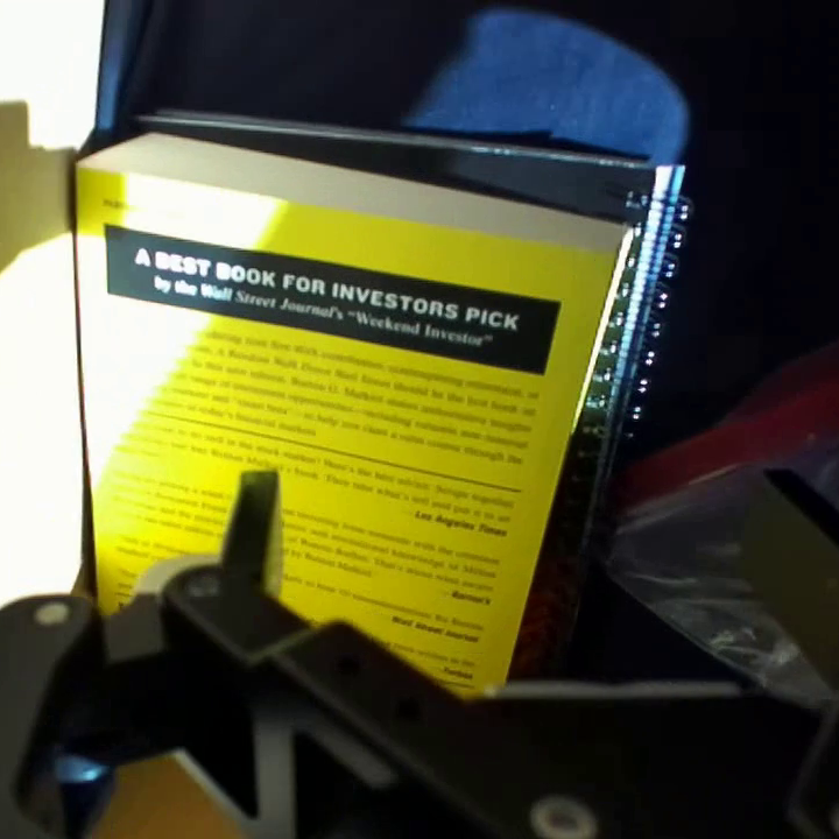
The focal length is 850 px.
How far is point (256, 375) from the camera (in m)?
0.237
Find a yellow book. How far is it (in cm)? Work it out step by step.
Position in the image: (339, 316)
Edges: (81, 361), (561, 462)
Span in pixels = sqrt((561 - 81)^2 + (462 - 361)^2) = 491 px
True span: about 13.9 cm
Distance from the camera = focal length * true span / span in pixels = 850 * 13.9 / 491 = 24.1 cm
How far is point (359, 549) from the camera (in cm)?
25.6
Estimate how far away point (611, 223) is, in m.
0.227
